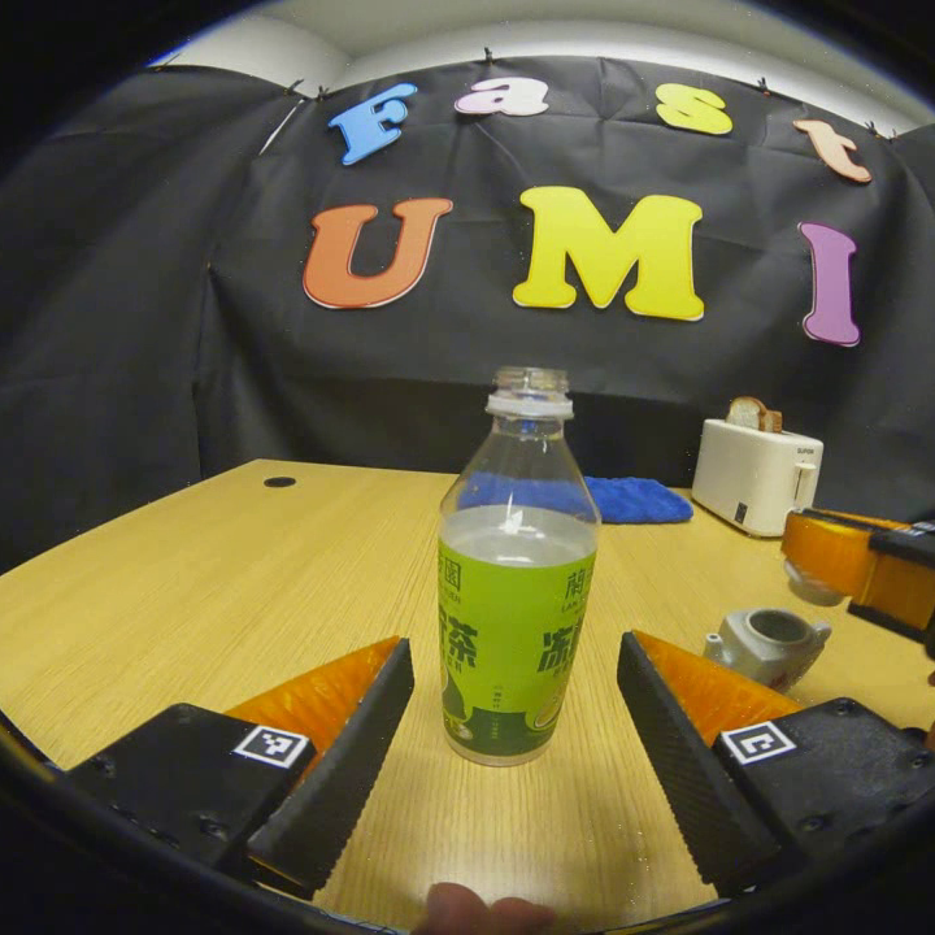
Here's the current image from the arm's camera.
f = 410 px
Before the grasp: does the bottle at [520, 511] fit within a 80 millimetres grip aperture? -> Yes
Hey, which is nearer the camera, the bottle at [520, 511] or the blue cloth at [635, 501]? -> bottle
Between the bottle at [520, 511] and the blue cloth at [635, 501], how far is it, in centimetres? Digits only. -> 45.0
